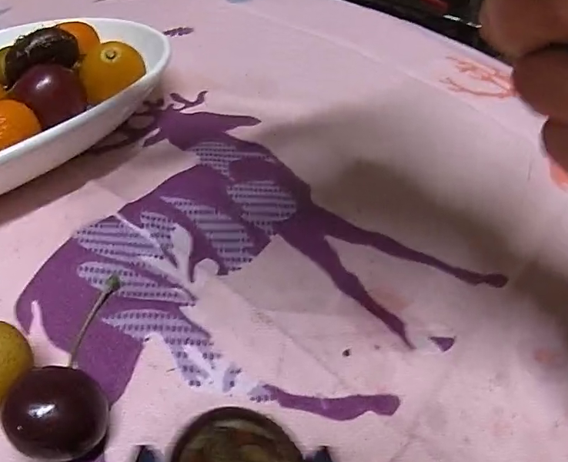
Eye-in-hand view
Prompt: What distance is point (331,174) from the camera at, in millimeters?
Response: I'd estimate 226 millimeters.

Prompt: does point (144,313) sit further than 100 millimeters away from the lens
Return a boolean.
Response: true

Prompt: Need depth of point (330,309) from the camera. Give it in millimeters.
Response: That's 164 millimeters.

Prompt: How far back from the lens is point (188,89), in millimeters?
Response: I'd say 283 millimeters.

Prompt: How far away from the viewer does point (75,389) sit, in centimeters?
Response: It's roughly 10.8 centimeters from the lens.

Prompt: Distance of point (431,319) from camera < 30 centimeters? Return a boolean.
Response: true

